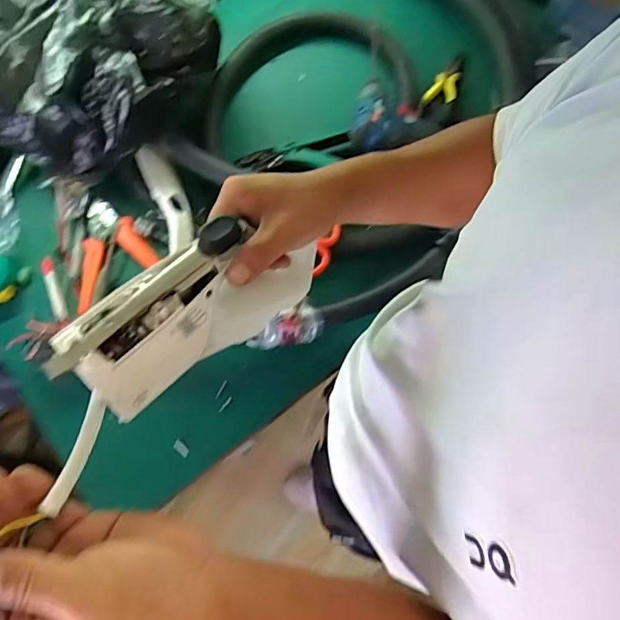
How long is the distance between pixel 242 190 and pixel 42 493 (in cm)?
23.6

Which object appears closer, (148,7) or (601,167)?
(601,167)

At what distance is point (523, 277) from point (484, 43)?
683 millimetres

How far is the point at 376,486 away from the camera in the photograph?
0.419 metres

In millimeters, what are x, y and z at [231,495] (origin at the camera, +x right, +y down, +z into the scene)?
(-219, 517, 1333)

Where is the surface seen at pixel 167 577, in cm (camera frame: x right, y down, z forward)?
(-7.5, 14.0, 25.1)

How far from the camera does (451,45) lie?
2.548 feet

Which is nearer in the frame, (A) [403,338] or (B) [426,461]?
(B) [426,461]

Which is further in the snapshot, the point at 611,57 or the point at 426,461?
the point at 426,461

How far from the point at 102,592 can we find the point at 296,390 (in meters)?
0.443

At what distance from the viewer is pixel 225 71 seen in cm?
75.0

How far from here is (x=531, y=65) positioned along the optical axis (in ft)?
2.352

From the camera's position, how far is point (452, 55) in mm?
776

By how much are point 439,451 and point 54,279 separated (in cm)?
60.7

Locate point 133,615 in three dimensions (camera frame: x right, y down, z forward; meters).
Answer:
(-0.086, 0.150, 0.234)

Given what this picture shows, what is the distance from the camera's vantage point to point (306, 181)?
37.5 cm

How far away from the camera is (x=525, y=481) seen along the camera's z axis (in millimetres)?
226

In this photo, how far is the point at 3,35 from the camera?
0.630 metres

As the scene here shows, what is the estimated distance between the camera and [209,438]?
64.2 centimetres

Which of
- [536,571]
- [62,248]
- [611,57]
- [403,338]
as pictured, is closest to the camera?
[536,571]

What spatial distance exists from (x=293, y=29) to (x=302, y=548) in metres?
1.256

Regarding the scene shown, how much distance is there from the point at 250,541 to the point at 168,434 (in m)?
0.839

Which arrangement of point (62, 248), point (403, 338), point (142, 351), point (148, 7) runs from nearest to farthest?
point (142, 351) < point (403, 338) < point (148, 7) < point (62, 248)
